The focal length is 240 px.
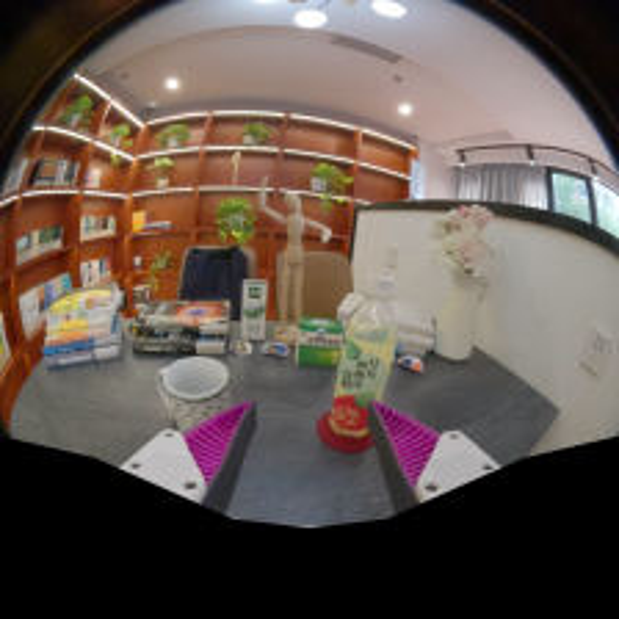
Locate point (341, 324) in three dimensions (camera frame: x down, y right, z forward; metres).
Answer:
(0.032, 0.059, 0.468)

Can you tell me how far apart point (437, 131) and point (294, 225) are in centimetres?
272.6

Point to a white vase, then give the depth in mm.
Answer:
(457, 310), 489 mm

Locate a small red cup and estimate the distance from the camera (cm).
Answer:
(346, 426), 27.4 cm

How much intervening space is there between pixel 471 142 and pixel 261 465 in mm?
3145

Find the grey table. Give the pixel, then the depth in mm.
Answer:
(277, 457), 249 mm

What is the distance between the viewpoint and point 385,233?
43.24 inches

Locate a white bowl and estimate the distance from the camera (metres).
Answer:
(194, 382), 0.268 metres

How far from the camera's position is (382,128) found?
209.0cm

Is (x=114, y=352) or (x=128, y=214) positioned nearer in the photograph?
(x=114, y=352)

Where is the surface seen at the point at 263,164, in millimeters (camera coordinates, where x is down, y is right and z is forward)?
(-1478, -485, 2133)

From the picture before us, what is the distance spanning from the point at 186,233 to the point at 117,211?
97.3 centimetres

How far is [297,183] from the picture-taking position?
2279mm

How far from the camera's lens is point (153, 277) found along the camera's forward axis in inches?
88.28

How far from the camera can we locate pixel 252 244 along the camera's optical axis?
2.381m

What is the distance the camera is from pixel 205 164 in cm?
199.2

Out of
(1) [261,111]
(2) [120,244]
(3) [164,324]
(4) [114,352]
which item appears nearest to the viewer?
(4) [114,352]

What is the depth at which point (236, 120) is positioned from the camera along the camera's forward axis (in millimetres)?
1861

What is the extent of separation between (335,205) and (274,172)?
2.455 ft

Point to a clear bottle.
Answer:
[366, 355]

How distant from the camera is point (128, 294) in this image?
212.2 centimetres

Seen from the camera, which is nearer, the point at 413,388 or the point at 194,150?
the point at 413,388
